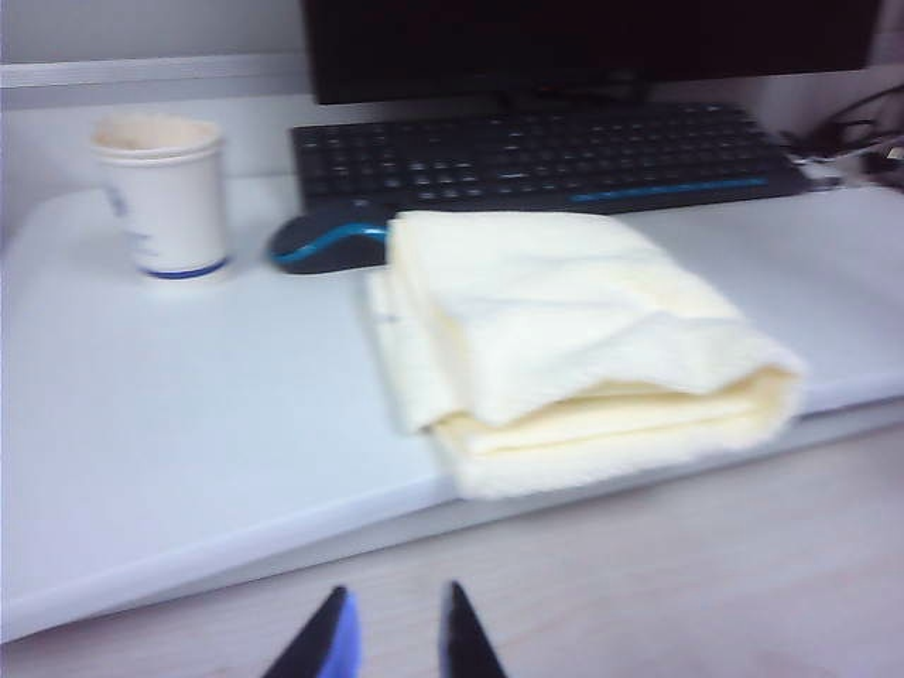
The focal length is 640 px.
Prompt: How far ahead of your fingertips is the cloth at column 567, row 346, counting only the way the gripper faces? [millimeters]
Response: 200mm

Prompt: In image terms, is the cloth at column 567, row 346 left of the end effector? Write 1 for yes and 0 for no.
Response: 0

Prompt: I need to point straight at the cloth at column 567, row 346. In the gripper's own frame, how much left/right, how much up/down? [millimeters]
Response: right by 56mm; down by 70mm

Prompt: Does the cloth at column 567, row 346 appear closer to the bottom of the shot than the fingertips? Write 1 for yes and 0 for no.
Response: 0

